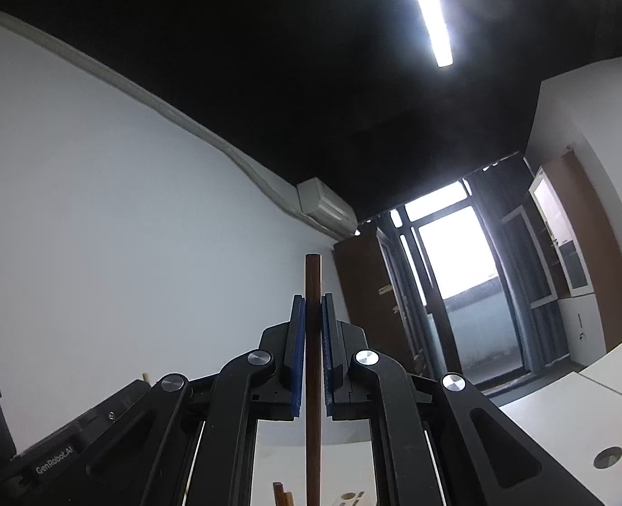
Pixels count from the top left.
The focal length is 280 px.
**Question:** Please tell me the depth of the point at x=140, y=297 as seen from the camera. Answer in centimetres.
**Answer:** 76.5 cm

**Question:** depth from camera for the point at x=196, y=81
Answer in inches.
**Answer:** 44.3 in

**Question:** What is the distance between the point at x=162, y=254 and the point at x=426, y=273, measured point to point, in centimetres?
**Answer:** 264.4 cm

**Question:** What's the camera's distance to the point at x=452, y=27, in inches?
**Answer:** 42.7 in

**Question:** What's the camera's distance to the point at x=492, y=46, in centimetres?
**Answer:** 117.1 cm

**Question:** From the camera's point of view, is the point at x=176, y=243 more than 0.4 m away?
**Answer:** yes

